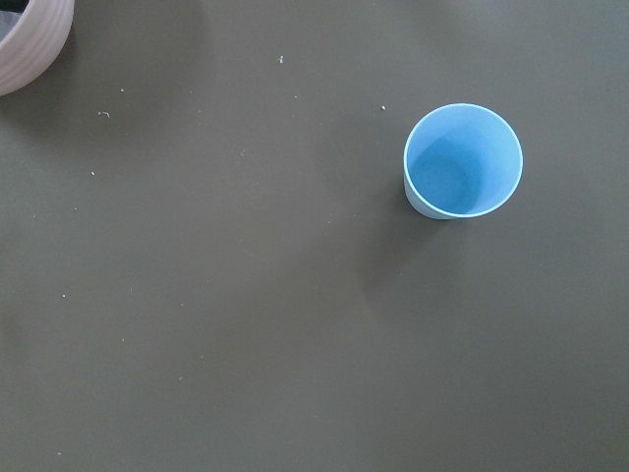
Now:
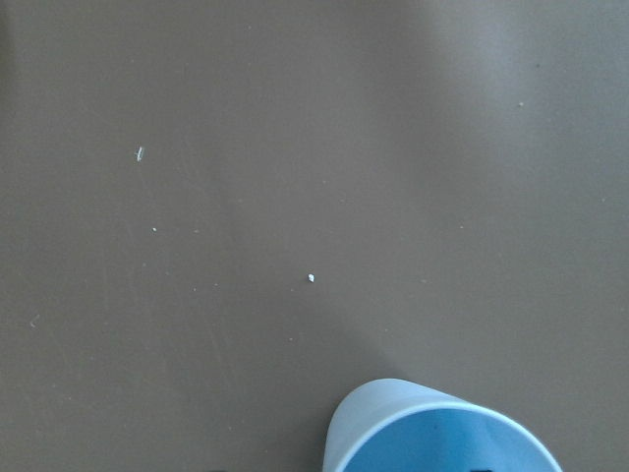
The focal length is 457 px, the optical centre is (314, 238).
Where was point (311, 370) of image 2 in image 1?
[389, 156]
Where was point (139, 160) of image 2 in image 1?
[282, 60]
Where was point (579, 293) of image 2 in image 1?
[541, 95]
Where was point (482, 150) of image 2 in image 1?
[472, 24]
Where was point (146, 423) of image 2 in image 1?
[306, 193]
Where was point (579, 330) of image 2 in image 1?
[544, 116]
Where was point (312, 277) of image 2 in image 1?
[384, 107]
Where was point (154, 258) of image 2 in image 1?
[297, 109]
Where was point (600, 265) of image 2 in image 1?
[553, 77]
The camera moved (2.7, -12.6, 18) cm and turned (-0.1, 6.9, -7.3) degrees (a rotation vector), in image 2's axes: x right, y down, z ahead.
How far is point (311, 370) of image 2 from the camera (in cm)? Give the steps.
In image 1: (389, 156)
Lens distortion: small
Corrected for the turn = (389, 156) rotated by (0.1, -6.9, 7.3) degrees = (343, 163)
Disparity in y = 163 − 370 = -207 px
Pixels from centre = 163 − 238 = -75 px
Depth = (focal length × move down − pixels from centre × move ahead) / disparity = (457 × (-12.6) − (-75) × 18) / (-207) = (-5758.2 − (-1350)) / (-207) = -4408.2 / (-207) = 21.3 cm
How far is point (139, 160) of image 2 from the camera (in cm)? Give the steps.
In image 1: (282, 60)
Lens distortion: small
Corrected for the turn = (282, 60) rotated by (0.1, -6.9, 7.3) degrees = (250, 51)
Disparity in x = 250 − 139 = 111 px
Pixels from centre = 250 − 314 = -64 px
Depth = (focal length × move right − pixels from centre × move ahead) / disparity = (457 × 2.7 − (-64) × 18) / 111 = (1233.9 − (-1152)) / 111 = 2385.9 / 111 = 21.5 cm
